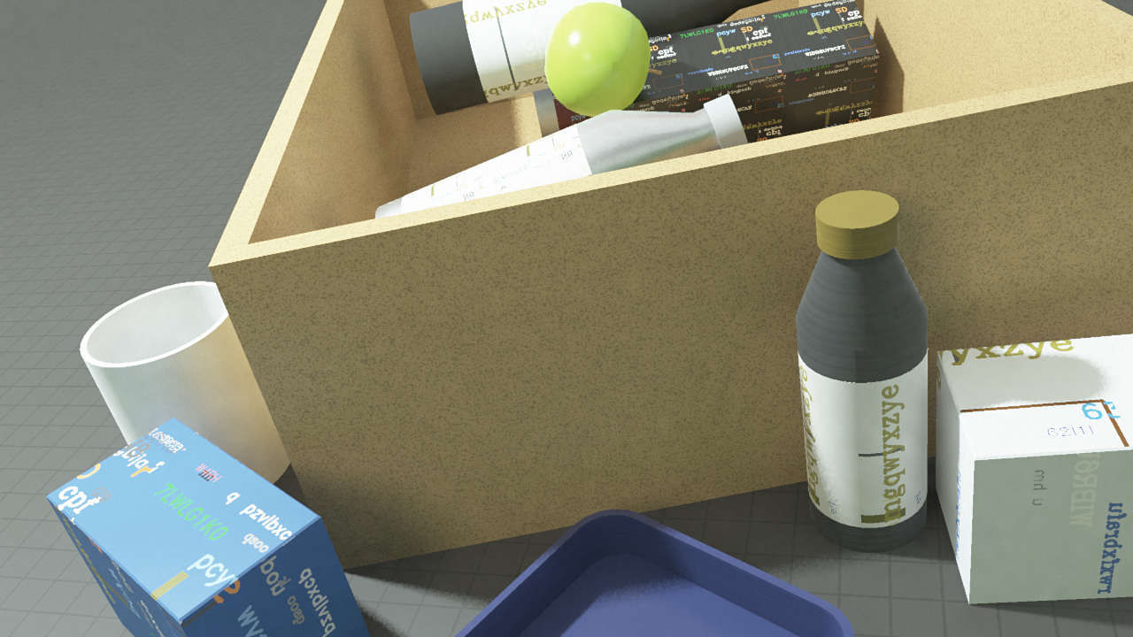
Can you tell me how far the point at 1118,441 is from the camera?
1.212 feet

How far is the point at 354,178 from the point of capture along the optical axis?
655 mm

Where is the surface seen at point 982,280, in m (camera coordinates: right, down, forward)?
(0.176, -0.016, 0.441)

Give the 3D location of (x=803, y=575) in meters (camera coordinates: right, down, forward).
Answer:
(0.101, 0.110, 0.444)

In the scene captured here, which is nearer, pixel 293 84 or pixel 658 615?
pixel 658 615

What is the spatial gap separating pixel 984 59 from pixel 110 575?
0.52 metres

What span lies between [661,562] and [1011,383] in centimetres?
16.3

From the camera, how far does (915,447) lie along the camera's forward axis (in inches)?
16.65

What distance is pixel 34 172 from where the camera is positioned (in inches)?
42.50

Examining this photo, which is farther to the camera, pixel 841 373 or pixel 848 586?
pixel 848 586

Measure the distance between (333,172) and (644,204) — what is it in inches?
10.01

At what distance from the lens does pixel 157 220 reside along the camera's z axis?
908mm

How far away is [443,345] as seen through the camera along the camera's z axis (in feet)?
1.43

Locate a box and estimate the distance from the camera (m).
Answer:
[204,545], 0.404 m

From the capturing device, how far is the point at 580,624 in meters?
0.44

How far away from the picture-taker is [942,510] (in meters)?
0.46

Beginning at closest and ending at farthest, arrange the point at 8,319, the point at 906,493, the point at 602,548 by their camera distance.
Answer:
the point at 906,493
the point at 602,548
the point at 8,319

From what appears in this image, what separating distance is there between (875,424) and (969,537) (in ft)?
0.18
